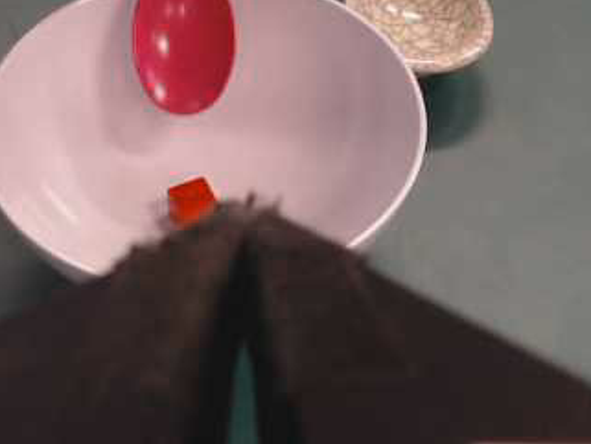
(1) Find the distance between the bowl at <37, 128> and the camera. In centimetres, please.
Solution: 36.8cm
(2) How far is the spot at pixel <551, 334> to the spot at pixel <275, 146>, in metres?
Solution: 0.110m
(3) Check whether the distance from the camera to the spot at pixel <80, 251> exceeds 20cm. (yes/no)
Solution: Yes
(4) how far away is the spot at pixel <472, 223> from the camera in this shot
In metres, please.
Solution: 0.399m
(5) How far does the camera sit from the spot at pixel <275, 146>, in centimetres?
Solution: 40.0cm
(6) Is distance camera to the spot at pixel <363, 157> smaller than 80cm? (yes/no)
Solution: Yes
